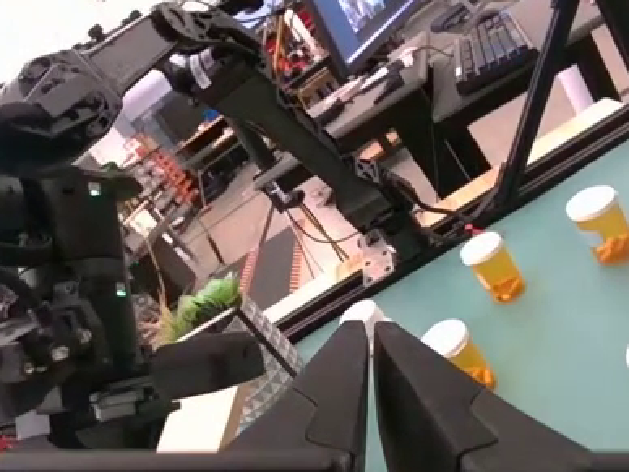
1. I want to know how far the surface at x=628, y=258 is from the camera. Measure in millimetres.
492
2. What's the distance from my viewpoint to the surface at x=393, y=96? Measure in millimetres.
1077
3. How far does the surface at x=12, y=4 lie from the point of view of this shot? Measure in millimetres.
3955
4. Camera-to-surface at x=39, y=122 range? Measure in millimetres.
284
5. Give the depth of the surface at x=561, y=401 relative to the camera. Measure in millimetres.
411
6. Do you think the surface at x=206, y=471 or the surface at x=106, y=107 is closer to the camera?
surface at x=206, y=471
